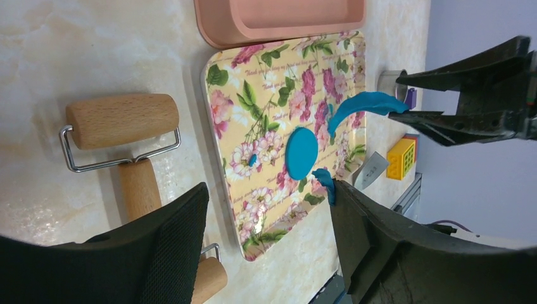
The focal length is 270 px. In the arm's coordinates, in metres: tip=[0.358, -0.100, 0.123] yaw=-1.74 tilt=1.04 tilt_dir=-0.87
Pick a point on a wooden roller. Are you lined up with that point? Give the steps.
Wooden roller: at (114, 120)
Spot straight below the gripper: (174, 162)
Gap right in the image ≈ -0.051 m
Gap up in the image ≈ 0.036 m
Image right, in the arm's axes = (cos(yaw), sin(yaw)) = (cos(-1.74), sin(-1.74)) = (-0.168, -0.986)
Image up, in the arm's axes = (-sin(yaw), cos(yaw)) = (0.986, -0.168)
Move = gap right × image right + gap up × image up = -0.051 × (-0.168, -0.986) + 0.036 × (0.986, -0.168) = (0.044, 0.044) m
Target = tip + move = (0.358, -0.100) + (0.044, 0.044) = (0.402, -0.056) m
Length of the move = √(0.044² + 0.044²) = 0.062 m
Lined up (within 0.02 m)? 0.062 ≥ 0.02, so no
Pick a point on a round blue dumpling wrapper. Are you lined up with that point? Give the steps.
Round blue dumpling wrapper: at (303, 145)
Spot straight below the gripper: (174, 162)
Gap right in the image ≈ 0.165 m
Gap up in the image ≈ 0.000 m
Image right, in the arm's axes = (cos(yaw), sin(yaw)) = (cos(-1.74), sin(-1.74)) = (-0.168, -0.986)
Image up, in the arm's axes = (-sin(yaw), cos(yaw)) = (0.986, -0.168)
Move = gap right × image right + gap up × image up = 0.165 × (-0.168, -0.986) + 0.000 × (0.986, -0.168) = (-0.028, -0.163) m
Target = tip + move = (0.358, -0.100) + (-0.028, -0.163) = (0.330, -0.263) m
Length of the move = √((-0.028)² + (-0.163)²) = 0.165 m
Lined up (within 0.02 m)? 0.165 ≥ 0.02, so no
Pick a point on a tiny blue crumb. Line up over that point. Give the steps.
Tiny blue crumb: at (321, 173)
Spot straight below the gripper: (174, 162)
Gap right in the image ≈ 0.018 m
Gap up in the image ≈ 0.008 m (measured parallel to the ground, though from here the point appears below the landing spot)
Image right, in the arm's axes = (cos(yaw), sin(yaw)) = (cos(-1.74), sin(-1.74)) = (-0.168, -0.986)
Image up, in the arm's axes = (-sin(yaw), cos(yaw)) = (0.986, -0.168)
Move = gap right × image right + gap up × image up = 0.018 × (-0.168, -0.986) + 0.008 × (0.986, -0.168) = (0.005, -0.019) m
Target = tip + move = (0.358, -0.100) + (0.005, -0.019) = (0.363, -0.119) m
Length of the move = √(0.005² + (-0.019)²) = 0.01965 m
Lined up before the move (within 0.02 m)? 0.01965 < 0.02, so yes
